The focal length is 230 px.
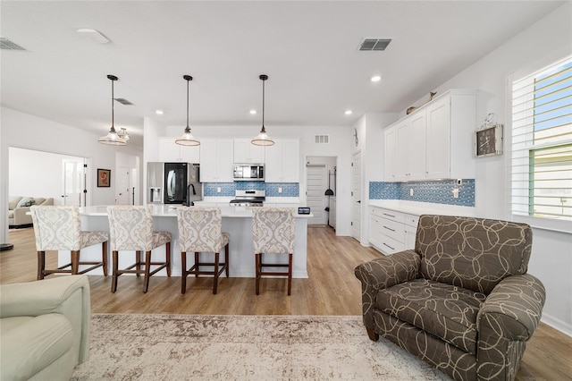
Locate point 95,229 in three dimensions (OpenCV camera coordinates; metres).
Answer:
(-2.67, 0.54, 3.28)

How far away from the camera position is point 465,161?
2895mm

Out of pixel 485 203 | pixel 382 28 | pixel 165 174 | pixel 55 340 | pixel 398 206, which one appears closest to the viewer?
pixel 55 340

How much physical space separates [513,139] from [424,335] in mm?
2238

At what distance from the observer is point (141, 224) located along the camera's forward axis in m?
2.64

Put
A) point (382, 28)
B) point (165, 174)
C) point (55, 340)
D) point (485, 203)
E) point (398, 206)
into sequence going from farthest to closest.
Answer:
point (165, 174) > point (398, 206) > point (485, 203) > point (382, 28) > point (55, 340)

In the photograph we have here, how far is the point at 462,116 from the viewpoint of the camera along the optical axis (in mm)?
2879

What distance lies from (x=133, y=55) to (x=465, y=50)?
3.80 m

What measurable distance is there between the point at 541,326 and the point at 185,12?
414cm

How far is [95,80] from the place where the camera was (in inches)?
135

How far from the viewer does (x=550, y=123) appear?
6.82 feet

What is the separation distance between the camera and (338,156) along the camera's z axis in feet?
19.2

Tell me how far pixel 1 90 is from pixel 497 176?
7.18 meters

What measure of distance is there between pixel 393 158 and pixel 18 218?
9562 mm

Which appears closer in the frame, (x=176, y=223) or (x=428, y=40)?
(x=428, y=40)

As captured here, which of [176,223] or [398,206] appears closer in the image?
[176,223]

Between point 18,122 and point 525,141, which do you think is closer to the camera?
point 525,141

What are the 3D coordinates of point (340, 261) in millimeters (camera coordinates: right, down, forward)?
(893, 1173, 3861)

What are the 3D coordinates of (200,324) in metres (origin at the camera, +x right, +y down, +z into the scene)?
(-0.75, 1.18, 2.06)

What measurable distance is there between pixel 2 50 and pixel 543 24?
5553 millimetres

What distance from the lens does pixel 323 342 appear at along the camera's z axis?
1.83 metres

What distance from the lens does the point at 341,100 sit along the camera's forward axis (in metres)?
4.17

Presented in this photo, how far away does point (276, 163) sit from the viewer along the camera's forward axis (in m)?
5.50
